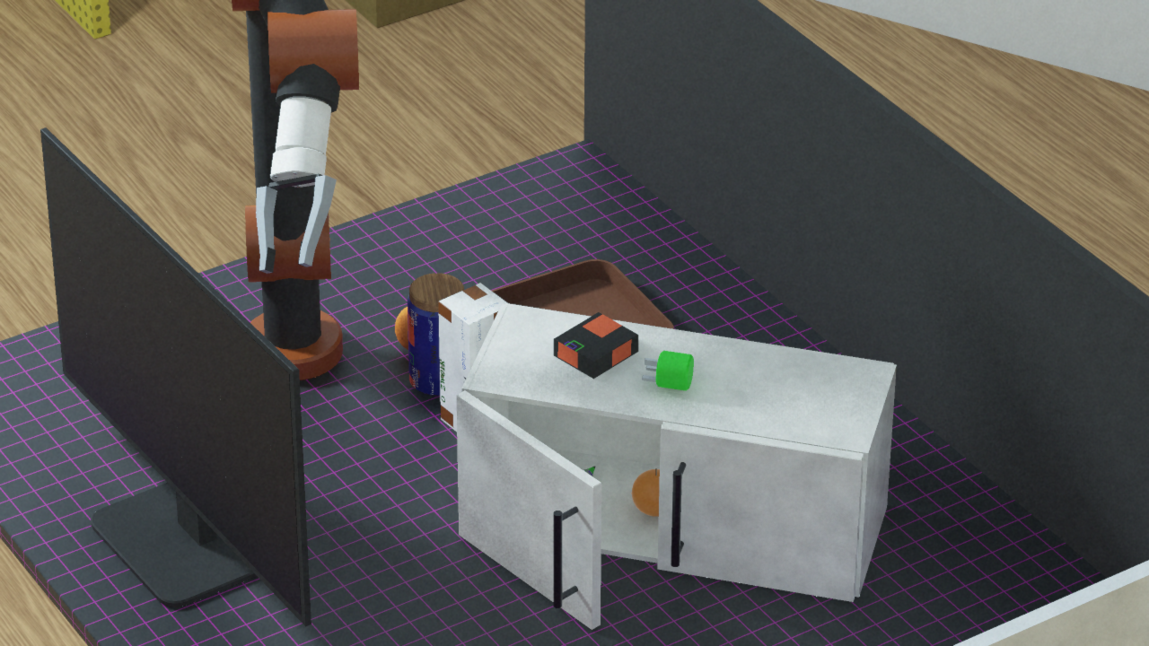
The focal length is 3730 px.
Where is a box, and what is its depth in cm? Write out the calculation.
Pixel: (596, 344)
Opposite edges: (566, 362), (625, 327)
Apparent size = sqrt((625 - 566)^2 + (362 - 327)^2) = 69 px
Actual size: about 8.7 cm
Depth = focal length * actual size / apparent size = 3730 * 8.7 / 69 = 470.3 cm
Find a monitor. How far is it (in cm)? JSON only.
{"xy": [178, 402], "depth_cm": 453.2}
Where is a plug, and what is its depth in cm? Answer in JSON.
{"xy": [670, 370], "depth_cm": 454.5}
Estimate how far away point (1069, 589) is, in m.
4.614
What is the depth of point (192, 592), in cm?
458.5
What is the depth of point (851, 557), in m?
4.548
